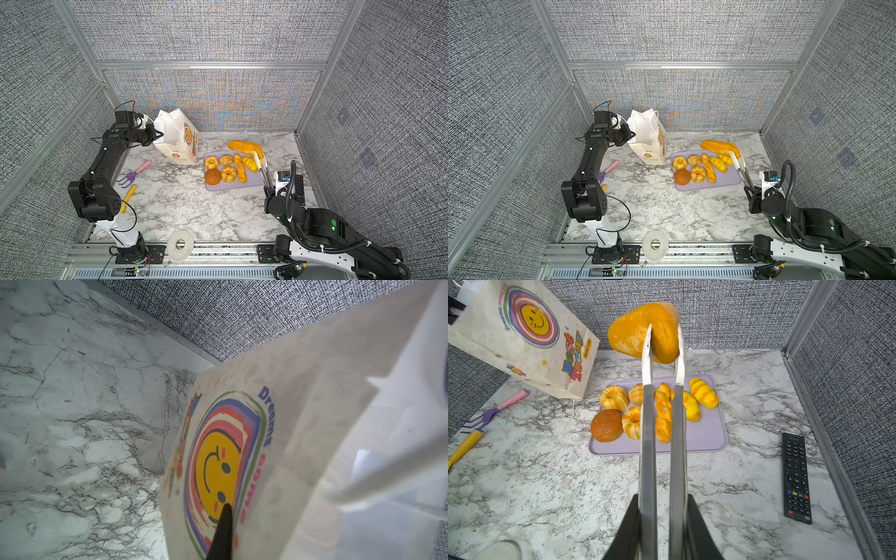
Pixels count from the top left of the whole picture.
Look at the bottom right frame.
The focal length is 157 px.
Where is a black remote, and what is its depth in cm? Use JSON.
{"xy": [796, 477], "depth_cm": 33.3}
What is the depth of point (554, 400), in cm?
57.1
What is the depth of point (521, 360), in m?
0.379
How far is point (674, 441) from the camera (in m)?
0.086
